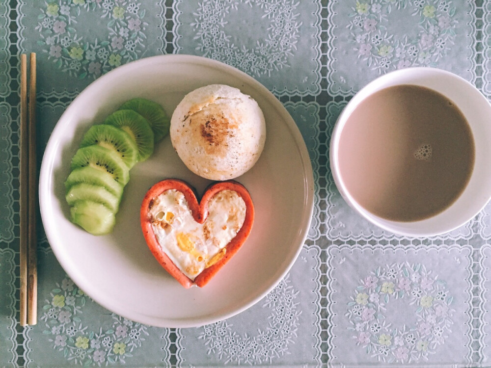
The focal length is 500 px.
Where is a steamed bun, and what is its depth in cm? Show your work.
Location: (218, 131)
Endpoints: (184, 97), (251, 167)
Apparent size = √((251 − 184)² + (167 − 97)²) = 97 px
True size ≈ 7.9 cm
Depth = focal length × true size ÷ apparent size = 500 × 7.9 ÷ 97 = 40.7 cm
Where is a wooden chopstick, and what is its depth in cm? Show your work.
Location: (29, 194)
Endpoints: (25, 55), (29, 324)
Apparent size = √((29 − 25)² + (324 − 55)²) = 269 px
True size ≈ 23.9 cm
Depth = focal length × true size ÷ apparent size = 500 × 23.9 ÷ 269 = 44.4 cm
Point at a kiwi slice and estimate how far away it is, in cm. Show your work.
Location: (94, 179)
Endpoints: (68, 175), (122, 186)
Apparent size = √((122 − 68)² + (186 − 175)²) = 55 px
True size ≈ 4.6 cm
Depth = focal length × true size ÷ apparent size = 500 × 4.6 ÷ 55 = 41.8 cm
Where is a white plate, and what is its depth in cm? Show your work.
Location: (127, 247)
Endpoints: (43, 161), (304, 239)
Apparent size = √((304 − 43)² + (239 − 161)²) = 272 px
True size ≈ 23.5 cm
Depth = focal length × true size ÷ apparent size = 500 × 23.5 ÷ 272 = 43.2 cm
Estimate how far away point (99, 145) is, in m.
0.416
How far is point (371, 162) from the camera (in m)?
0.415
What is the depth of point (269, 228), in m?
0.434
